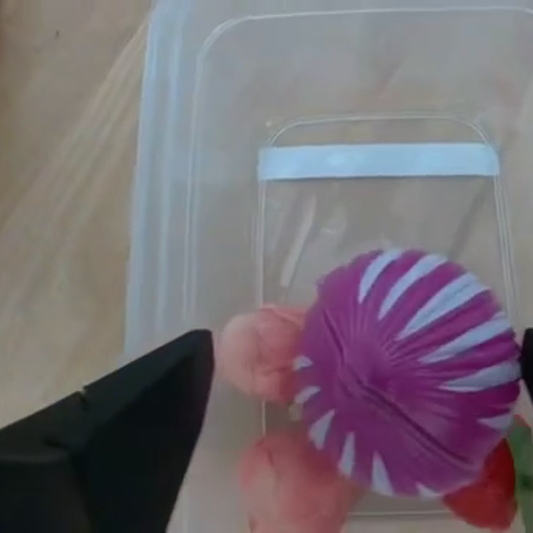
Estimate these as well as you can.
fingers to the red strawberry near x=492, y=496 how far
44 mm
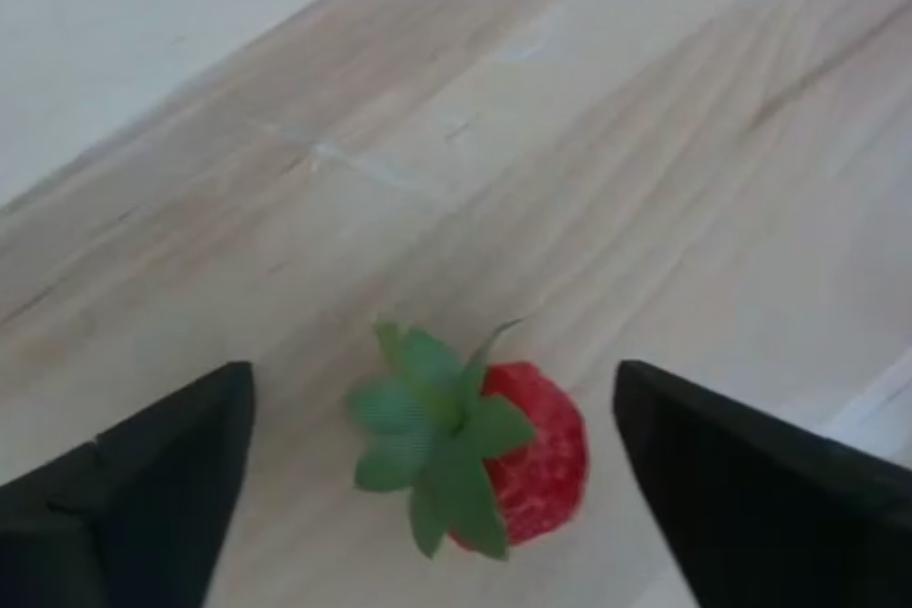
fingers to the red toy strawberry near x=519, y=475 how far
19 mm
